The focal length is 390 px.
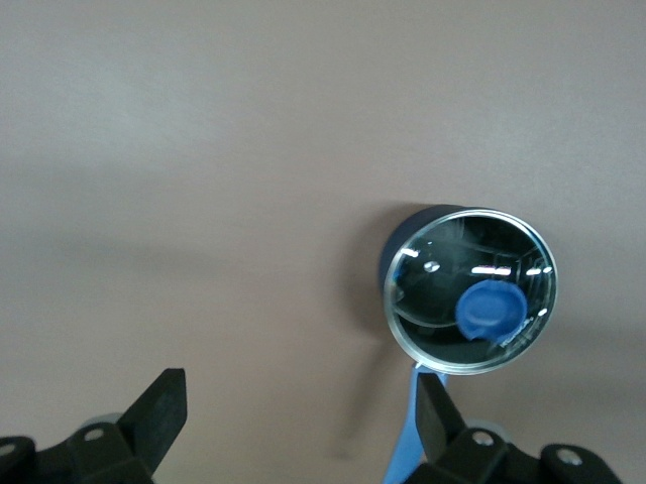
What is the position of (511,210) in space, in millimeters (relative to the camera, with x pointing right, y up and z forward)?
(218, 43, 458)

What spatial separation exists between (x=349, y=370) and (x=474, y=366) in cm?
15.8

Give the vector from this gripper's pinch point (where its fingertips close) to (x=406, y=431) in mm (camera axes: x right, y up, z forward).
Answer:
(95, -134, 248)

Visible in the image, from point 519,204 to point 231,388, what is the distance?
42.0cm

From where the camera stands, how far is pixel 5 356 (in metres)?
0.487

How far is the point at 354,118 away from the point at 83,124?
11.93 inches

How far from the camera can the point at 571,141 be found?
0.443 meters

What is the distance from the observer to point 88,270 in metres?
0.466

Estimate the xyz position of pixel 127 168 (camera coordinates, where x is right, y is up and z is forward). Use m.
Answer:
(-0.226, 0.088, 0.443)

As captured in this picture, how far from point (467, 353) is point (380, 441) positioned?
19.2 cm

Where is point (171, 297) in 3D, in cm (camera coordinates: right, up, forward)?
(-18.9, -6.3, 47.5)

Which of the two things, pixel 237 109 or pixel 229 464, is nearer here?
pixel 237 109

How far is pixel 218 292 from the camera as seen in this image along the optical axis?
47.4cm

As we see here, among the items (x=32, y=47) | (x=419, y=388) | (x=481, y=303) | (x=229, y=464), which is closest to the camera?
(x=419, y=388)

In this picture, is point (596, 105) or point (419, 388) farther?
point (596, 105)

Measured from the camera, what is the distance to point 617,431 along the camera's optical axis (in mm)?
519

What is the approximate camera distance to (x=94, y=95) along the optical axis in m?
0.426

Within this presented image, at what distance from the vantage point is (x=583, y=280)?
0.477 metres

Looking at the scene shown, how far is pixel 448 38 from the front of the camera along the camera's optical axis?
42.0cm

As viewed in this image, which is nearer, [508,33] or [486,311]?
[486,311]

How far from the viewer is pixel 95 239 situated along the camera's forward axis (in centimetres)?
45.9

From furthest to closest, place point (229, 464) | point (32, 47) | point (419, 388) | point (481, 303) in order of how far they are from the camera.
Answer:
1. point (229, 464)
2. point (32, 47)
3. point (481, 303)
4. point (419, 388)

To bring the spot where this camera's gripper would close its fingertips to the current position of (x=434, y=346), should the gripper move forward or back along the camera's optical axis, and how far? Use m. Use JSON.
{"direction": "forward", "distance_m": 0.263}

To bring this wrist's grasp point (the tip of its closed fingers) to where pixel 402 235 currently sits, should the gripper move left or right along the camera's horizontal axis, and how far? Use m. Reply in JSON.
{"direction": "right", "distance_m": 0.090}

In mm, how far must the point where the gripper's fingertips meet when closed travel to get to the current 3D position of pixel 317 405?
371

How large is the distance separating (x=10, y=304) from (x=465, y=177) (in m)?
0.567

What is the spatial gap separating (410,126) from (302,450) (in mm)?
434
